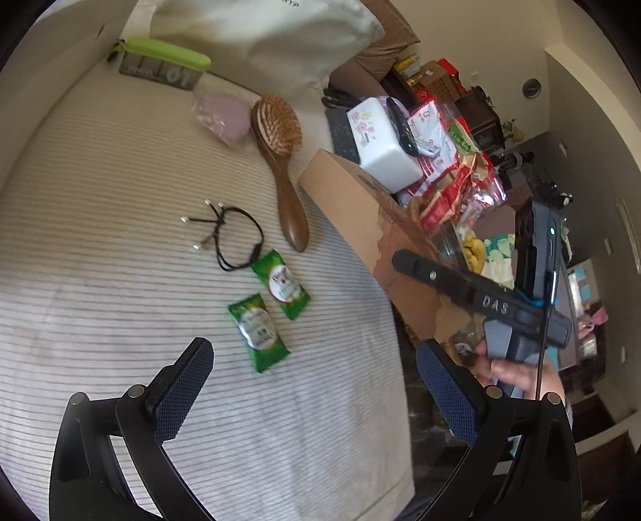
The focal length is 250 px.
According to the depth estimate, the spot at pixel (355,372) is 246 millimetres from the camera.
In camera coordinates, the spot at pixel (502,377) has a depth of 154 millimetres.
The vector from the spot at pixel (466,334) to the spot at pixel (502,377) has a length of 190 millimetres.
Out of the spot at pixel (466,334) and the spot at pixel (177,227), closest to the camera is the spot at pixel (177,227).
